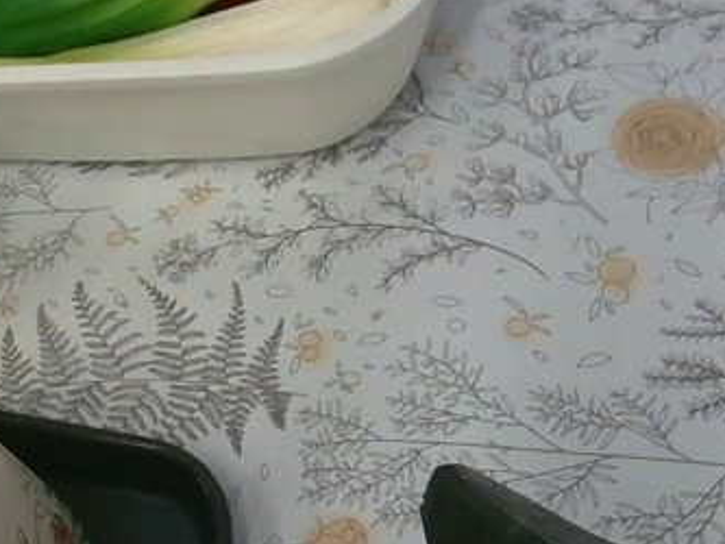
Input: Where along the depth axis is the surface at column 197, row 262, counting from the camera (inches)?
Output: 15.9 in
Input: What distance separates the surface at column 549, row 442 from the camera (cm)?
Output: 34.6 cm
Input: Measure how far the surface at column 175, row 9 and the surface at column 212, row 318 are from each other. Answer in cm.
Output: 14.5 cm
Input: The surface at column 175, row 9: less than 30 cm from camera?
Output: no
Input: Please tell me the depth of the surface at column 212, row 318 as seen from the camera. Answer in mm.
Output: 389 mm
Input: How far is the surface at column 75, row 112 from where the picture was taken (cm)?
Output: 38.9 cm
